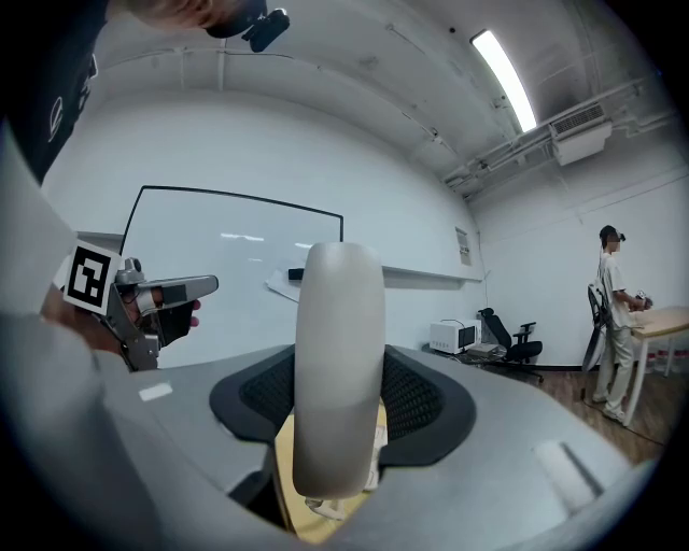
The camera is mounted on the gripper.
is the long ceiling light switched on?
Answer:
yes, the long ceiling light is glowing bright white.
Quick one: the point at (338, 366) or pixel (332, 209), which is farther out from the camera?
Answer:
Pixel (332, 209).
how far away is pixel (349, 212) from the camera in this shot
Answer in centimeters.
Answer:
122.3 centimeters.
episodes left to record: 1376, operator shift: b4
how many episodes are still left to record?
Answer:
there are 1376 episodes left to record.
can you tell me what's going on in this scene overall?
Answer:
it's a plain room with white walls, seen through a fisheye view with parts of a gripper up close. a whiteboard is mounted on the wall, and there's a black office chair further back. on the right, someone in light clothes and a dark cap is standing by a table.
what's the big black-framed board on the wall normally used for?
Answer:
it's normally used for writing or drawing on with dry-erase markers.
